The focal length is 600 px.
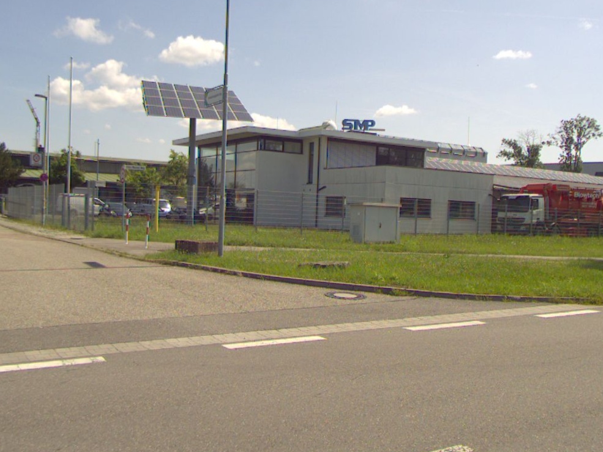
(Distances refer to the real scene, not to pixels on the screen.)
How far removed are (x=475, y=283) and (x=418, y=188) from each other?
28410 mm

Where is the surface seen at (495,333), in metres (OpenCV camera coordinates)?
(2.66, 1.41, 8.48)

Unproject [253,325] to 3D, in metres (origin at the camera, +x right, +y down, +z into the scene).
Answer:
(-0.67, 1.32, 8.30)

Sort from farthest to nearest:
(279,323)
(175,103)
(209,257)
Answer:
(175,103)
(209,257)
(279,323)

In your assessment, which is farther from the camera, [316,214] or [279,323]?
[316,214]

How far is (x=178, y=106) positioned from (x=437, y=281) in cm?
2523

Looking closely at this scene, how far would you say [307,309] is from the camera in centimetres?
970

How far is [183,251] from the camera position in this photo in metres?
15.1

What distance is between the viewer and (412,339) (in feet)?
25.8

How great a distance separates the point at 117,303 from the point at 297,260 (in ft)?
17.1

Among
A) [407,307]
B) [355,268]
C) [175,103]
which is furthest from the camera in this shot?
[175,103]

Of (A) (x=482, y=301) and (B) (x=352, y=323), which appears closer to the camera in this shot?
(B) (x=352, y=323)

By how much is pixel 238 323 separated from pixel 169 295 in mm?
2171

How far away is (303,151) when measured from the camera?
45423mm

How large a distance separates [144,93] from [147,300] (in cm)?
2812

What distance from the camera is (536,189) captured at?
136 feet

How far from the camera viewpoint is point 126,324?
26.1 ft

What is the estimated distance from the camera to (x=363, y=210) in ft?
85.8

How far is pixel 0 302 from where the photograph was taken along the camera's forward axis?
8.93 m

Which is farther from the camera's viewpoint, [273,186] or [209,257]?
[273,186]

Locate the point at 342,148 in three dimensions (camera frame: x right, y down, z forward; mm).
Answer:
(2978, -5474, 44784)

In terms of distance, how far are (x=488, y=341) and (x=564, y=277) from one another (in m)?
7.44

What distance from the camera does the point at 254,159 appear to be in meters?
43.8
